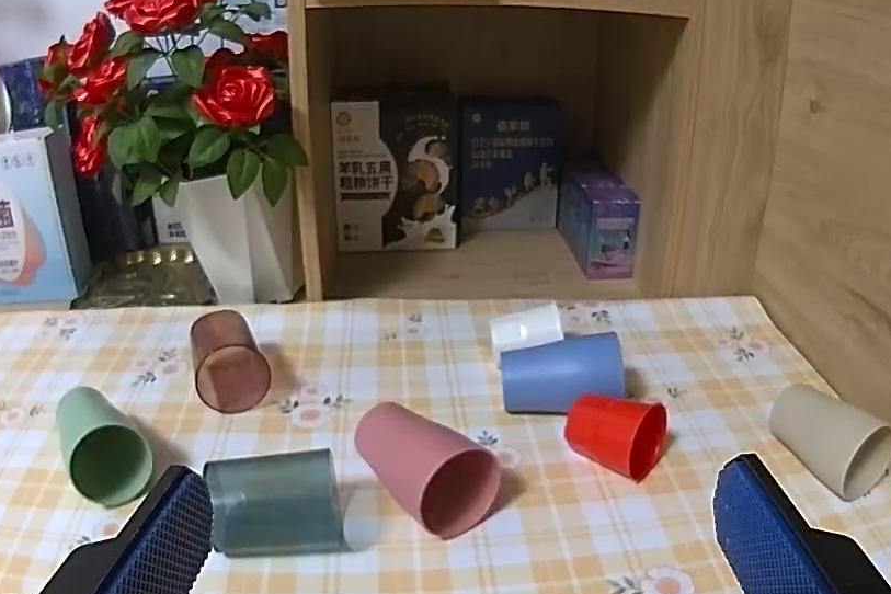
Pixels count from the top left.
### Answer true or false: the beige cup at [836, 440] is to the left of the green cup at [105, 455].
false

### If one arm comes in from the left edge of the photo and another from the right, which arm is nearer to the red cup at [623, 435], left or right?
right

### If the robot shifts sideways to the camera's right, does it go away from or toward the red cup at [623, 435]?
toward

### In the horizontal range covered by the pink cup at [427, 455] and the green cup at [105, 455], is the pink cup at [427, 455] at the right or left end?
right

